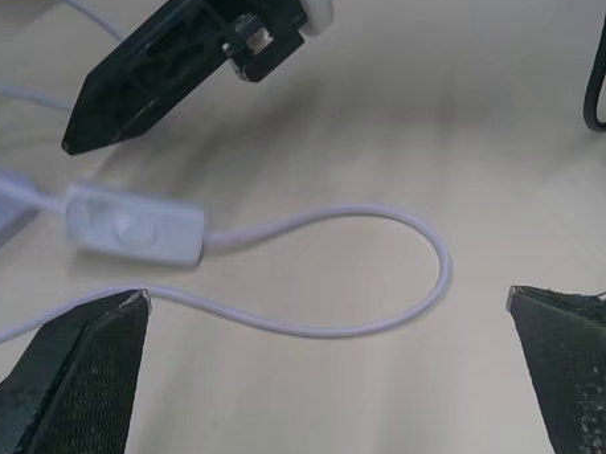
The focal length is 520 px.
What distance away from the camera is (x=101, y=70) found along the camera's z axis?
21.1 centimetres

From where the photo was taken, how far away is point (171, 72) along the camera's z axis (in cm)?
21.2

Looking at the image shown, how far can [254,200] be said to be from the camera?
0.27m

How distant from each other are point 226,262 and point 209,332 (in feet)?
0.12

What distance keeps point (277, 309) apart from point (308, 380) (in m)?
0.04

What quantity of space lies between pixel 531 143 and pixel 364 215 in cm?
11.9

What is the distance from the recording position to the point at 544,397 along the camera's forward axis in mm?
89

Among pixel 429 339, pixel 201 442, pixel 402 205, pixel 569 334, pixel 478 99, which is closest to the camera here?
pixel 569 334

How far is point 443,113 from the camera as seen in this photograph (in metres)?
0.33

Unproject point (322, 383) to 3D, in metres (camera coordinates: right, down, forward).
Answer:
(0.007, 0.061, 0.199)

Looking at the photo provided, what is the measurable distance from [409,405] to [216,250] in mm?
112

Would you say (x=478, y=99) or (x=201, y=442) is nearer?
(x=201, y=442)

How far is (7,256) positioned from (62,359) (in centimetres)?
20.9

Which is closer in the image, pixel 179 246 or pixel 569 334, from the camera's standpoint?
pixel 569 334

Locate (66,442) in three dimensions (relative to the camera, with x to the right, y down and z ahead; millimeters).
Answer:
(-30, 27, 64)

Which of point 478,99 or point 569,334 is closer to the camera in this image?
point 569,334

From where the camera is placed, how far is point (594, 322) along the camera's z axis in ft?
0.25

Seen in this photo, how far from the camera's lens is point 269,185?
28.2 centimetres

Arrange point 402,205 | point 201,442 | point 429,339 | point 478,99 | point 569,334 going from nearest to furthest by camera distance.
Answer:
point 569,334
point 201,442
point 429,339
point 402,205
point 478,99

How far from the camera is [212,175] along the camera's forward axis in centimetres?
28.8

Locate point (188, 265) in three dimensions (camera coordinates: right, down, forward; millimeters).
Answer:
(-53, 18, 238)

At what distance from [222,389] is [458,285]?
11.2 centimetres

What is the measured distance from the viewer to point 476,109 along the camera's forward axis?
1.102 feet
